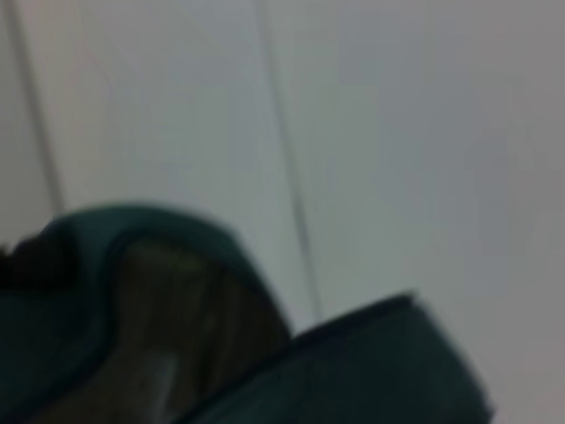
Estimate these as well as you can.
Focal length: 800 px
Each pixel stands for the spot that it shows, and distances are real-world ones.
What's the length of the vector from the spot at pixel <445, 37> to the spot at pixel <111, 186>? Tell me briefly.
25.7 inches or so.

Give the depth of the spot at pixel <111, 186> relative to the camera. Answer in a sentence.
Its depth is about 40.8 inches.

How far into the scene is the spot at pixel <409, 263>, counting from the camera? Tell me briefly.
21.9 inches or so.

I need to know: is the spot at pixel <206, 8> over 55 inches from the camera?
nope

